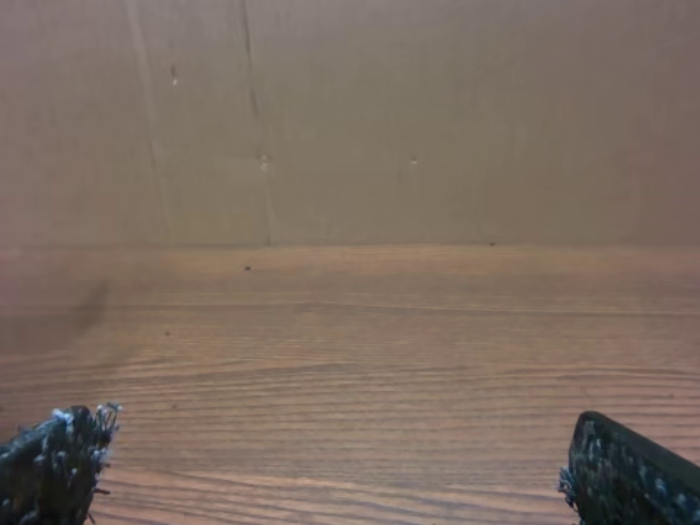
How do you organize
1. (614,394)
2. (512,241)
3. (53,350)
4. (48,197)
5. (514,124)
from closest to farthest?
(614,394), (53,350), (514,124), (512,241), (48,197)

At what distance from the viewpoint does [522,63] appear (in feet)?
1.749

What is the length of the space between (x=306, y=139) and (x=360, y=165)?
0.247ft

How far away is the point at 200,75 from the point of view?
1.885ft

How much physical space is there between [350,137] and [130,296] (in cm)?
32.3

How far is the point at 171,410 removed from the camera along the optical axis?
1.215 ft

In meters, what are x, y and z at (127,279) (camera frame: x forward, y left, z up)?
(0.582, 0.276, -0.021)

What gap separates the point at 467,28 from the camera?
1.720ft

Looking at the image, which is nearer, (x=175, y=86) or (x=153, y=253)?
(x=175, y=86)

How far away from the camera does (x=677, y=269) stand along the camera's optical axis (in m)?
0.531

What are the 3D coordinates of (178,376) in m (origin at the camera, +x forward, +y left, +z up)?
(0.408, 0.148, -0.099)

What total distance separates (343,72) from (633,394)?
44.0 centimetres

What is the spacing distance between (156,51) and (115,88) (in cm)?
7.4

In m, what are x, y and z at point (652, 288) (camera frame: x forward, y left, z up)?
(0.498, -0.317, -0.027)

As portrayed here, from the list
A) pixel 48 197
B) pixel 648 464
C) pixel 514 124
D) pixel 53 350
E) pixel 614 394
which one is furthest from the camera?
pixel 48 197

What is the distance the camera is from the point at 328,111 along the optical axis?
1.894 ft

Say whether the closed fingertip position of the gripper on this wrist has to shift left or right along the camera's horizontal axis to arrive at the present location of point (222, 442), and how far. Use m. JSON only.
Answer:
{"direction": "left", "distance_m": 0.090}

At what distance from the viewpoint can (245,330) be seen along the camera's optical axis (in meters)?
0.466

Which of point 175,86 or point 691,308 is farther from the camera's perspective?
point 175,86

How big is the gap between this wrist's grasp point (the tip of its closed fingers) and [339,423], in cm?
26.8

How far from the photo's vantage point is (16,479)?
2.65 inches

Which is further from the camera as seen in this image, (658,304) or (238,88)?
(238,88)

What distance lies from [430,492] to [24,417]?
1.047 ft

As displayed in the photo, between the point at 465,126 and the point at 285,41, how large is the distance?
23.5 cm

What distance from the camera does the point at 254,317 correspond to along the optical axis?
0.488 meters

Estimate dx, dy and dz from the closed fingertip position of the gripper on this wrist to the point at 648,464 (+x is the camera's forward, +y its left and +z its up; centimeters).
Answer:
(-2.2, -4.7, 0.3)

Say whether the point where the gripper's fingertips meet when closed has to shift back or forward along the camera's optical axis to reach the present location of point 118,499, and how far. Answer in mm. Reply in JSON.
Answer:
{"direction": "forward", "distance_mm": 203}
